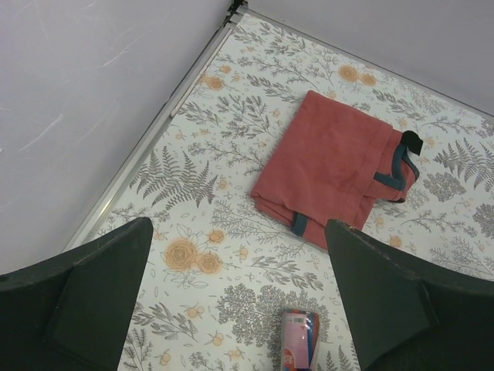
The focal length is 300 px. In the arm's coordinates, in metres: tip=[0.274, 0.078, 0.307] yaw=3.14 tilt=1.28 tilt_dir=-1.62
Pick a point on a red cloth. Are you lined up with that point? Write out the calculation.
Red cloth: at (323, 165)
Where the gripper would land if lowered straight down: (212, 284)
Gap right in the picture: about 0.159 m
Gap up in the picture: about 0.170 m
Picture right, in the arm's axes = (cos(yaw), sin(yaw)) = (cos(3.14), sin(3.14)) = (-1.000, 0.002)
Picture up, in the arm's axes = (-sin(yaw), cos(yaw)) = (-0.002, -1.000)
Move = gap right * picture right + gap up * picture up = 0.159 * (-1.000, 0.002) + 0.170 * (-0.002, -1.000) = (-0.159, -0.170) m
New position = tip + move = (0.274, 0.078) + (-0.159, -0.170) = (0.115, -0.092) m
Length of the move = sqrt((-0.159)^2 + (-0.170)^2) = 0.233 m
Lined up (within 0.02 m)? 0.233 >= 0.02, so no
